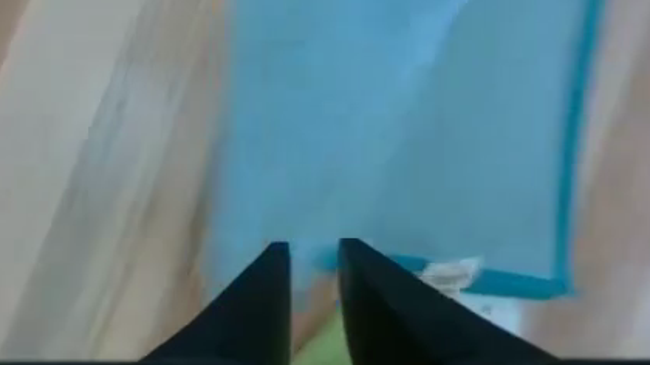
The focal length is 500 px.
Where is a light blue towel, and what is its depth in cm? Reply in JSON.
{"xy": [413, 10], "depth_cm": 22.3}
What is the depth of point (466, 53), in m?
0.226
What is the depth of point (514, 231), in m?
0.229
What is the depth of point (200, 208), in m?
0.215
